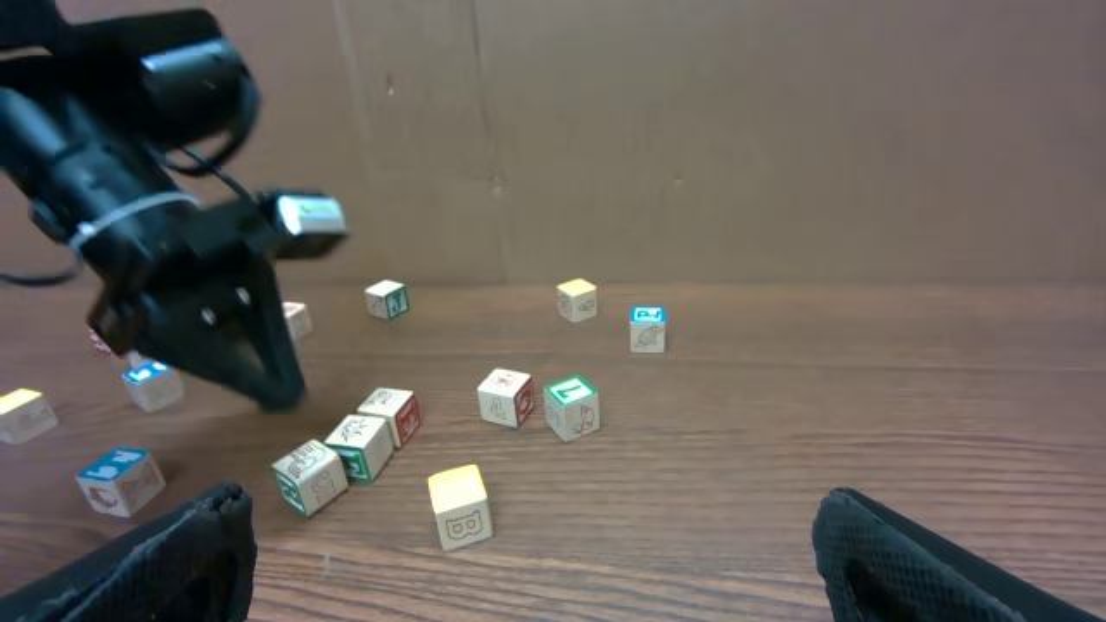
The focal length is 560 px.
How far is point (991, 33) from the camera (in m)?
0.473
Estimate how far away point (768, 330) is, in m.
0.507
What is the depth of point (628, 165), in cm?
57.1
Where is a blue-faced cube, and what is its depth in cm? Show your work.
Location: (121, 481)
Edge pixels: (104, 455), (139, 506)
Apparent size = √((139 − 104)² + (506 − 455)²) = 62 px
Real size ≈ 4.1 cm
Distance = focal length × real size ÷ apparent size = 560 × 4.1 ÷ 62 = 37.0 cm
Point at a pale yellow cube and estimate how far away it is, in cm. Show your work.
Location: (458, 495)
Edge pixels: (453, 470), (469, 543)
Apparent size = √((469 − 453)² + (543 − 470)²) = 75 px
Real size ≈ 4.1 cm
Distance = focal length × real size ÷ apparent size = 560 × 4.1 ÷ 75 = 30.6 cm
